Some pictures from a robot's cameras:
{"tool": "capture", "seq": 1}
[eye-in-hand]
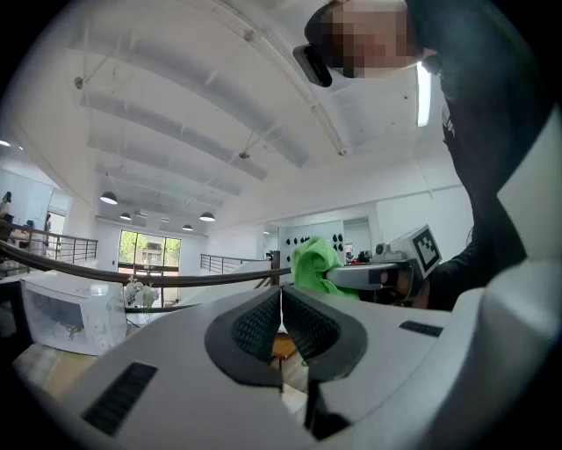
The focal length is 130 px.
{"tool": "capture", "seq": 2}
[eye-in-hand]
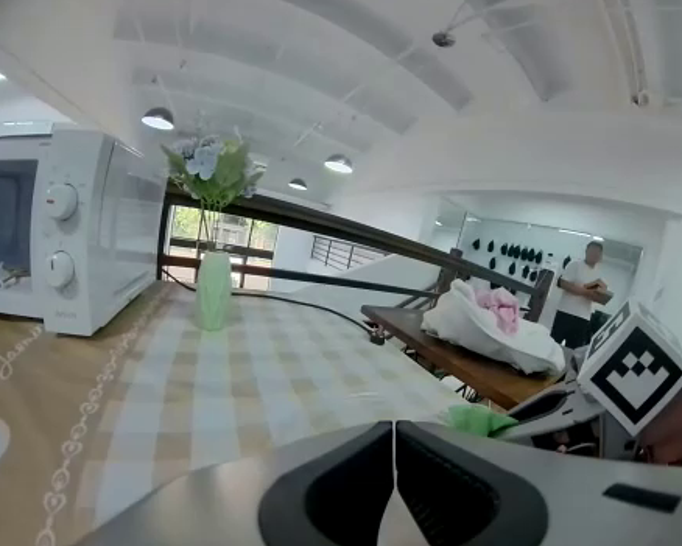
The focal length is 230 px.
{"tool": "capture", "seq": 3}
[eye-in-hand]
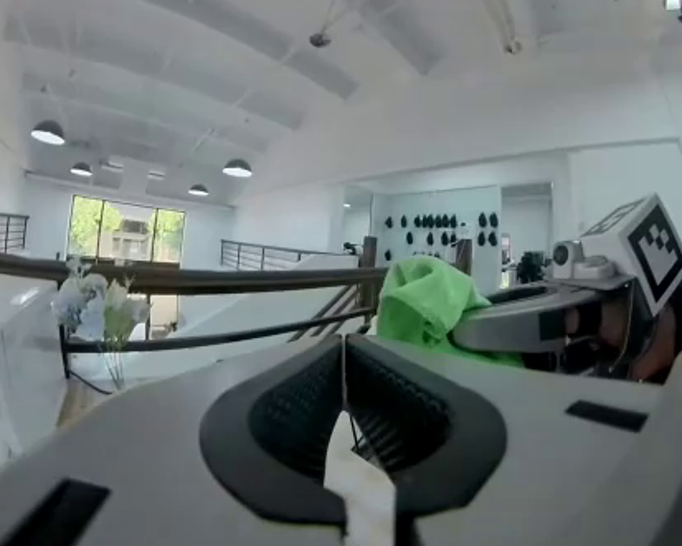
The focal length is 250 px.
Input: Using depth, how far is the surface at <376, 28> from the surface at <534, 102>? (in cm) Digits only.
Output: 190
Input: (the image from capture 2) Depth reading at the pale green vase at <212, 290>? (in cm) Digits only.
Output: 36
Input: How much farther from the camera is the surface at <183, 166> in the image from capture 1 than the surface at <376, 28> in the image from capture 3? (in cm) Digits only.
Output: 154
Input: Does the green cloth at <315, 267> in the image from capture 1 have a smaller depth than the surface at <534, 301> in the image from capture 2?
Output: Yes
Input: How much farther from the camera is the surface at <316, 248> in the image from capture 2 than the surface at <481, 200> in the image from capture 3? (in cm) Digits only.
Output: 316
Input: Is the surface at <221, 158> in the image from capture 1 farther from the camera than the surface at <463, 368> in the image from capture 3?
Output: Yes
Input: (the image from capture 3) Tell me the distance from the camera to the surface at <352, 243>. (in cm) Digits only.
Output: 545
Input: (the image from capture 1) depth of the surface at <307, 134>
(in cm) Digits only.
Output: 252
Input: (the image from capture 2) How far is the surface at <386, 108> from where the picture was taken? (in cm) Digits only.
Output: 388
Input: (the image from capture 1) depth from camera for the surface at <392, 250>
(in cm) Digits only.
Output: 18
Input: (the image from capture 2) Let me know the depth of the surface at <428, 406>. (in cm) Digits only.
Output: 26
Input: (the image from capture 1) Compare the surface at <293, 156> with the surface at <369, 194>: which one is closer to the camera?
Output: surface at <369, 194>
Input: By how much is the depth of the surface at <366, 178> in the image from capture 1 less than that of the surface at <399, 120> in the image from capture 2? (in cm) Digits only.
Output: 167
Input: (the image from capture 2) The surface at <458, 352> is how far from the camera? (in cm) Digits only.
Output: 54
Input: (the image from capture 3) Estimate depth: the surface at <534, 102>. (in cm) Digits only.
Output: 183
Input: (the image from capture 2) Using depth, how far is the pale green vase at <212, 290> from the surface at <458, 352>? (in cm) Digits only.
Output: 57
